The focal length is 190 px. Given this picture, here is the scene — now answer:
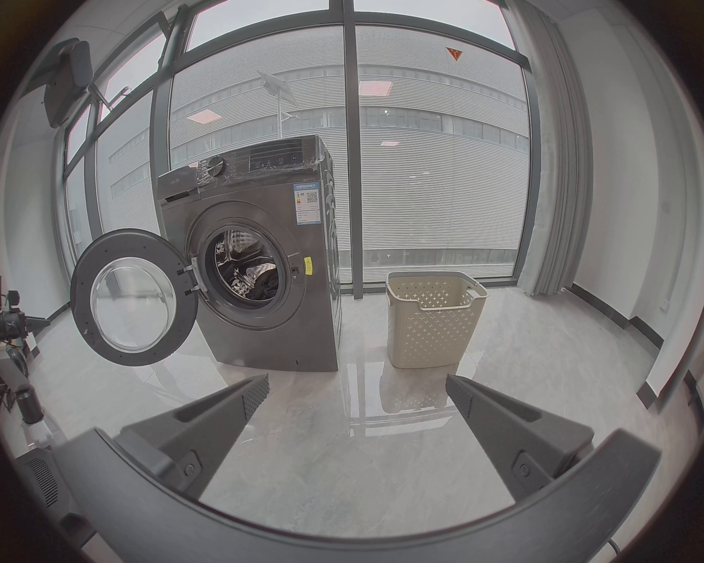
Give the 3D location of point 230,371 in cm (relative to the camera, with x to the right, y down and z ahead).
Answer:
(-55.9, 41.1, 73.1)

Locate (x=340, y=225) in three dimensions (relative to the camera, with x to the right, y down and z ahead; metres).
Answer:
(-0.077, -0.355, 1.192)

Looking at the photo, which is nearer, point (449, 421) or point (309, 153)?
point (309, 153)

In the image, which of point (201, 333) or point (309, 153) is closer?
point (309, 153)

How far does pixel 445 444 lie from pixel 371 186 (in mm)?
1291

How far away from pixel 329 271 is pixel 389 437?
567 millimetres

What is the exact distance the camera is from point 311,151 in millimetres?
418

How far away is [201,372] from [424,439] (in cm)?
96.9

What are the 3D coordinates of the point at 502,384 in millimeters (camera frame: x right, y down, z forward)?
(621, 430, 602)

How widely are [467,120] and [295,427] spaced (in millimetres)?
1881

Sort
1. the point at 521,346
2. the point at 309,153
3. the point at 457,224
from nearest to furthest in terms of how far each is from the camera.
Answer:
1. the point at 309,153
2. the point at 521,346
3. the point at 457,224

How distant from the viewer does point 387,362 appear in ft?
2.62

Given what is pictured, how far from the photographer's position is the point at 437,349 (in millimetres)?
696

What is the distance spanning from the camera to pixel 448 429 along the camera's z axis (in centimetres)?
48.8

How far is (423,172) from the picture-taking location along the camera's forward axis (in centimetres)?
107.6

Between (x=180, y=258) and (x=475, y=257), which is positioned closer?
(x=180, y=258)

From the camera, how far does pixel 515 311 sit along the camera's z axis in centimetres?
106.7

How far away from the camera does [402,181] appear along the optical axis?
1.10m

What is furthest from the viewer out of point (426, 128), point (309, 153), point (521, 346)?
point (426, 128)

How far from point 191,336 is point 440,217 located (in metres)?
1.79

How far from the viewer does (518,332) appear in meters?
0.87

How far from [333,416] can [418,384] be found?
34.8cm

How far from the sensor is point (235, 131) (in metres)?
0.94
